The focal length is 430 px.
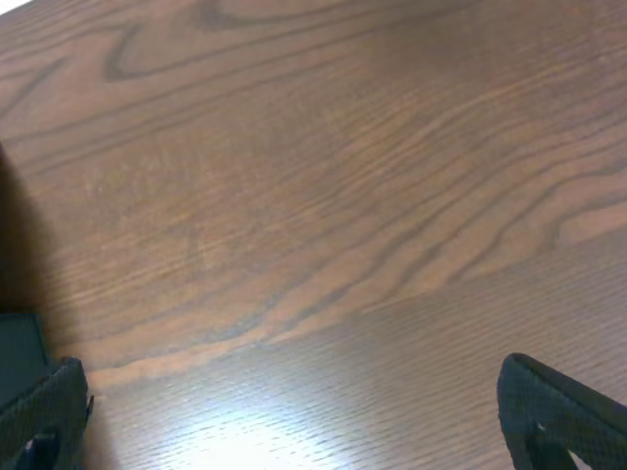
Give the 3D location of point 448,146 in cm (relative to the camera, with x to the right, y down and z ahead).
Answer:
(10.0, -6.6, 32.3)

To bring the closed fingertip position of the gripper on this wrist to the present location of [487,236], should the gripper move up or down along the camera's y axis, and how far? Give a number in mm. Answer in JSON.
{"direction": "up", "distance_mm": 33}

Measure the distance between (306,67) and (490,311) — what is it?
0.760 ft

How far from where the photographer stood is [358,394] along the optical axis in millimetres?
318

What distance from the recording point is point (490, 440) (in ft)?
1.01

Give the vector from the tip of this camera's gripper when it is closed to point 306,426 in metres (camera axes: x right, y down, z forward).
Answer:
(0.001, 0.110, 0.224)

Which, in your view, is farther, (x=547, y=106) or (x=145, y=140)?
(x=145, y=140)

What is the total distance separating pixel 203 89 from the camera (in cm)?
34.1

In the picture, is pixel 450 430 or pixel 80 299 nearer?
pixel 450 430

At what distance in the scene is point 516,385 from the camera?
0.09 meters

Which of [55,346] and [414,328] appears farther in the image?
[55,346]

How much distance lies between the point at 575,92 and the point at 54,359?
45.6 cm

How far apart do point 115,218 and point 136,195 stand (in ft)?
0.09

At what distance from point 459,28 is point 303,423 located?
1.058ft

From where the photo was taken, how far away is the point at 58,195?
34.6cm

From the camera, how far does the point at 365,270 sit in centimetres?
32.2

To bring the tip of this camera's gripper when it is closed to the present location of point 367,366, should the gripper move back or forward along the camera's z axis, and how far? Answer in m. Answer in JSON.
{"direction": "forward", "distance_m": 0.223}

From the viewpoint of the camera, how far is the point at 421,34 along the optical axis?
12.98 inches

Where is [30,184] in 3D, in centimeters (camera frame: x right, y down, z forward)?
(-24.5, -4.4, 34.9)

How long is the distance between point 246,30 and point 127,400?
0.32 m

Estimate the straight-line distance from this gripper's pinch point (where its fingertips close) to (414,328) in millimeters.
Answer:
239

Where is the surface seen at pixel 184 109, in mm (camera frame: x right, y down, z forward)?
(-106, -104, 342)

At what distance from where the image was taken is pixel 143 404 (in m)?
0.33

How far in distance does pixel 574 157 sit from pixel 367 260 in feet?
0.54

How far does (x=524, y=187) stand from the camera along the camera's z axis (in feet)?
1.04
